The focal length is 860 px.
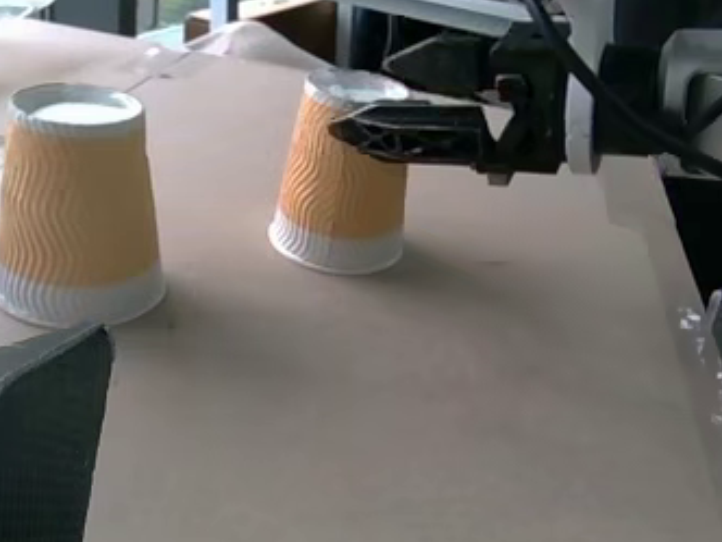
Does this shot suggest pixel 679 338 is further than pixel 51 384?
Yes

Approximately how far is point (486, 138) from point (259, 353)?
133 millimetres

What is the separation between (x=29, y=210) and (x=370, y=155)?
0.152 meters

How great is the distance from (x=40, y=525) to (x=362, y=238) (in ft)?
1.152

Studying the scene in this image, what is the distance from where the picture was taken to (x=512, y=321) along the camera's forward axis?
0.411 meters

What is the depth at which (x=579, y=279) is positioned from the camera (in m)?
0.459

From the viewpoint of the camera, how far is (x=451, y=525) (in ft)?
0.925

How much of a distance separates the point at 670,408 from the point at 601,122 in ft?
0.401

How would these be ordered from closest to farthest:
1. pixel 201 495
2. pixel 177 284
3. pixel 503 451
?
1. pixel 201 495
2. pixel 503 451
3. pixel 177 284

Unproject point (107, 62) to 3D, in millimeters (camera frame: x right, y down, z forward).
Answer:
(-204, -167, 691)

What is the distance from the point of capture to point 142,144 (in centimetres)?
35.1

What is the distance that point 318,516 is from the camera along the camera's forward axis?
0.908 feet

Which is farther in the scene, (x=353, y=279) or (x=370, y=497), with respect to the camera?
(x=353, y=279)

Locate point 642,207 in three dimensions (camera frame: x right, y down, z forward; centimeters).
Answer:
(18.3, -4.1, 57.1)

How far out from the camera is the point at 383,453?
31.0 centimetres

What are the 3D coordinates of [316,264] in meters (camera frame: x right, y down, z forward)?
(-0.023, -0.003, 0.431)

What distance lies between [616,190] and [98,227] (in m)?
0.376

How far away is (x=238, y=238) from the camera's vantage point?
449mm

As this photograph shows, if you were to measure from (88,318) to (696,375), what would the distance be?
26.6 cm

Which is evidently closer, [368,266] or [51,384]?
[51,384]

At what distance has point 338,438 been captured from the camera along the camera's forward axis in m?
0.315

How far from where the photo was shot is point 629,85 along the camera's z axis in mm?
357

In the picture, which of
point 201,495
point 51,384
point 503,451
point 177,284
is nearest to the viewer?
point 51,384
